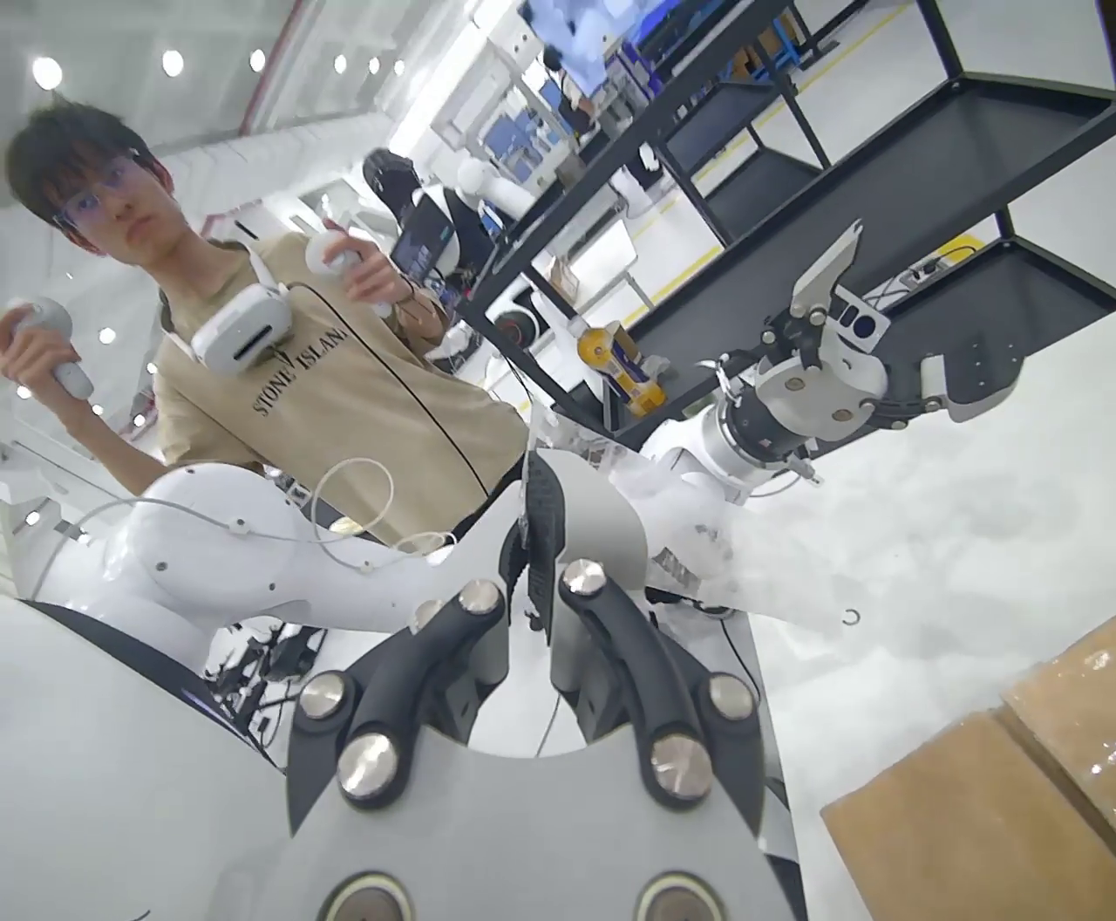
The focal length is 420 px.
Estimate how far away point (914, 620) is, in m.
0.39
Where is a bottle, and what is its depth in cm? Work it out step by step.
Location: (598, 346)
Edges: (571, 320), (656, 408)
Span in pixels = sqrt((656 - 571)**2 + (408 - 320)**2) = 122 px
True span ~ 19.9 cm
Depth = focal length * true span / span in pixels = 420 * 19.9 / 122 = 68.5 cm
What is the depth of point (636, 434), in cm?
69.0
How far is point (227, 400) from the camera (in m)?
0.62
